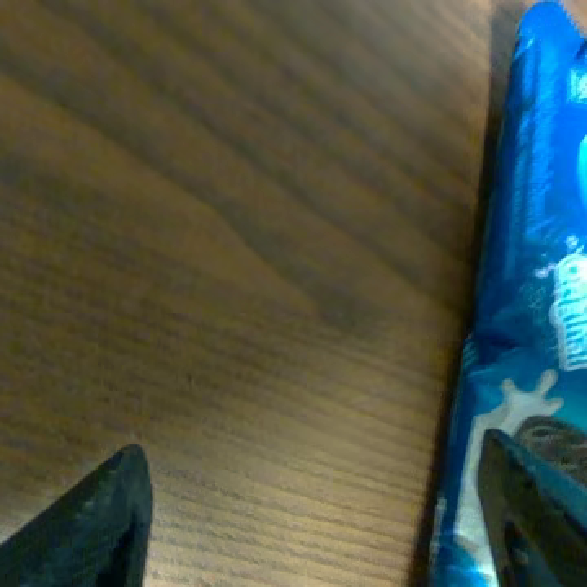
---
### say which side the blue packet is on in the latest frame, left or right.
right

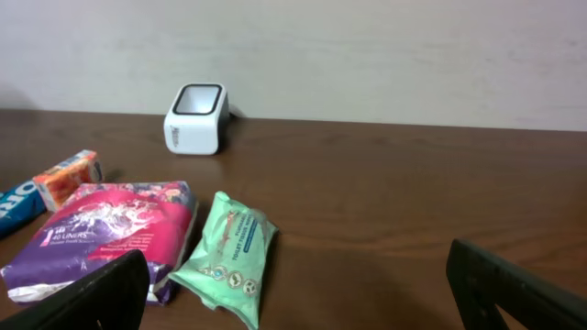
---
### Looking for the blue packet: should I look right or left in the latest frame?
left

